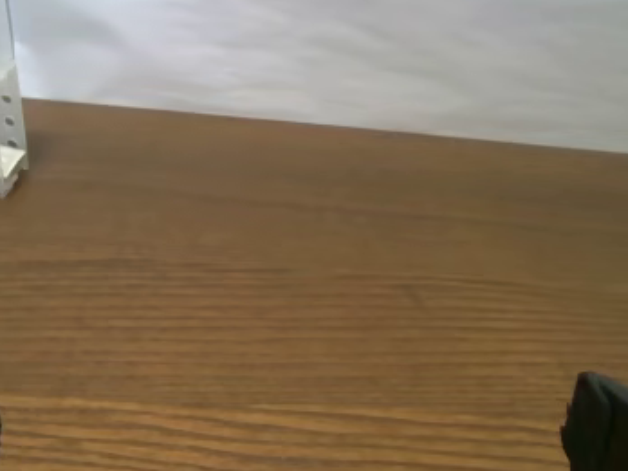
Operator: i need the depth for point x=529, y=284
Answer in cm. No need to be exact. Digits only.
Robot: 44
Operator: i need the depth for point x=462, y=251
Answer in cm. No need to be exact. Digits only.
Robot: 46
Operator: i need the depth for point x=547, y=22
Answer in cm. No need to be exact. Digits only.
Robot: 60
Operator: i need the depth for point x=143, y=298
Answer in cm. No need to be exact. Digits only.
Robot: 36
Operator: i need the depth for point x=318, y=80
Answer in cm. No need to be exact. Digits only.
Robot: 61
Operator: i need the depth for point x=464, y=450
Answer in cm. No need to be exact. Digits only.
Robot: 30
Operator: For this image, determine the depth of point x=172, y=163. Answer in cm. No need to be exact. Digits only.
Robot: 51
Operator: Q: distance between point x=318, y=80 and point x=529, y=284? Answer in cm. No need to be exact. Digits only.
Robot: 30
